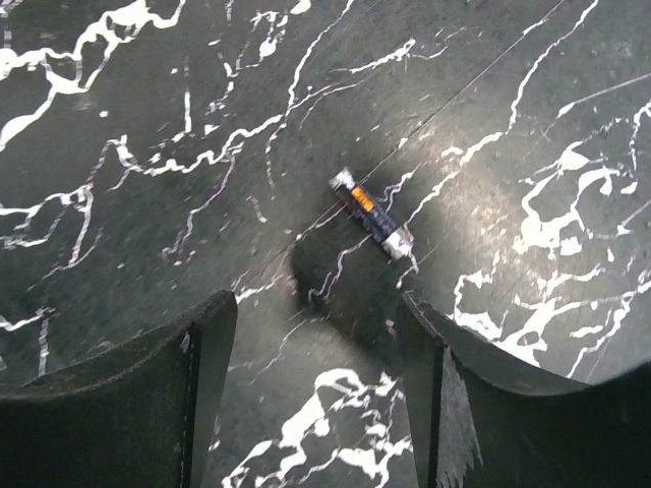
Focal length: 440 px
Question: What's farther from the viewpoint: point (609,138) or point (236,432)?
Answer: Point (236,432)

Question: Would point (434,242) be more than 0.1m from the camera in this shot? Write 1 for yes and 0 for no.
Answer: 1

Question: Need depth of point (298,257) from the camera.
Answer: 0.194m

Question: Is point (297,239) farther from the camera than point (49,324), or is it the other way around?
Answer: Point (49,324)

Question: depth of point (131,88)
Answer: 0.198m

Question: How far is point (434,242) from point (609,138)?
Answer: 0.077m

